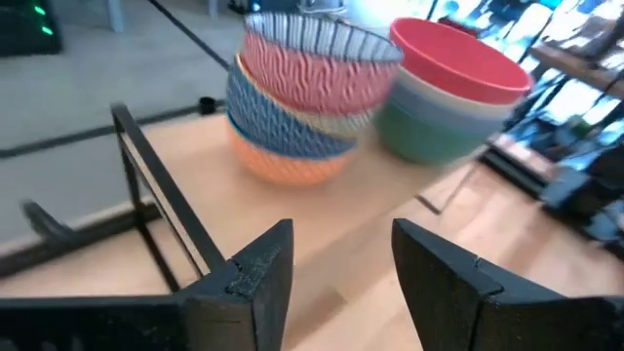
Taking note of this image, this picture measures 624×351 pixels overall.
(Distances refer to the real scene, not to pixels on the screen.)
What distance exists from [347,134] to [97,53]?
279.7 centimetres

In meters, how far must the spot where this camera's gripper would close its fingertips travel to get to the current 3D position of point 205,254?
0.124

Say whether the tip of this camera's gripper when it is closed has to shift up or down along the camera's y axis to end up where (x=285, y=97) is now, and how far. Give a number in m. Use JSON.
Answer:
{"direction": "up", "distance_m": 0.073}

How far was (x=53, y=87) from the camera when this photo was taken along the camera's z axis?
75.99 inches

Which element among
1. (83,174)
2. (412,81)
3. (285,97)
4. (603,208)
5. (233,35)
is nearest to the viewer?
(285,97)

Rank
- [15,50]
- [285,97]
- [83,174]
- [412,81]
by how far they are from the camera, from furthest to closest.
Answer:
[15,50], [83,174], [412,81], [285,97]

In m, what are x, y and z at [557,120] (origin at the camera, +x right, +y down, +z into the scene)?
(2.067, -0.497, 2.664)

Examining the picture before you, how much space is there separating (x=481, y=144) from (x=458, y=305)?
0.302 metres

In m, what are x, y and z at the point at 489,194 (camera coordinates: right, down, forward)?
(0.350, 0.032, 0.628)

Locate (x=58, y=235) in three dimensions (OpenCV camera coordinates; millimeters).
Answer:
(-291, 64, 354)

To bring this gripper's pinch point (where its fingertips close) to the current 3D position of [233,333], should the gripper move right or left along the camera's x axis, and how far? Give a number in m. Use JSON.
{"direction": "left", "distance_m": 0.023}

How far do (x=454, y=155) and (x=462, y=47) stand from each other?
0.443 feet

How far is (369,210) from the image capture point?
306mm

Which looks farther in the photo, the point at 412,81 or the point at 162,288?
the point at 162,288

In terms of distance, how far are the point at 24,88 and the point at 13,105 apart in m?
0.188

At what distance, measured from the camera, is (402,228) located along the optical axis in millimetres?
97

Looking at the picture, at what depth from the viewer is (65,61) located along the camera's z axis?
7.056ft

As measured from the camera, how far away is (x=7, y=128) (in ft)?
5.312

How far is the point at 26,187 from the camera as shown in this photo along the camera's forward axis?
4.563ft

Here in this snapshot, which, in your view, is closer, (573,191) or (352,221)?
(352,221)

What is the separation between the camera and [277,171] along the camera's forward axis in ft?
0.837

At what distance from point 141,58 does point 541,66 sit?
270.9cm

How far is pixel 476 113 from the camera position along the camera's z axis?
0.288m

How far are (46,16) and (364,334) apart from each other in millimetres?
2715

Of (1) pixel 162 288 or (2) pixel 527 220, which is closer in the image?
(1) pixel 162 288

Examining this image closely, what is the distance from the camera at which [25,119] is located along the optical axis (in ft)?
5.531

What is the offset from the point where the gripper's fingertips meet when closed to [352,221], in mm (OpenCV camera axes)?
(24, 21, 181)
